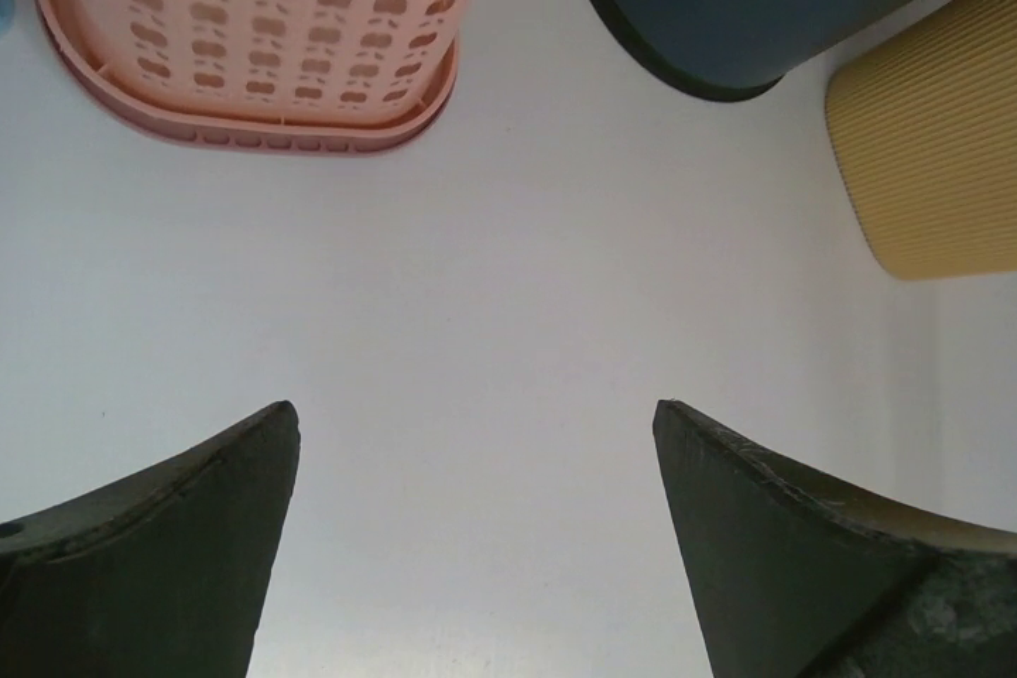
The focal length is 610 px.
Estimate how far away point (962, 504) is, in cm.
54.0
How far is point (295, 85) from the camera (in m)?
0.28
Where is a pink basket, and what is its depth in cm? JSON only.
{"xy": [247, 69], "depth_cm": 26.7}
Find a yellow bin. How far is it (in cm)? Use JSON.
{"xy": [964, 154], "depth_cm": 42.5}
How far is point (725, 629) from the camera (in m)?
0.11
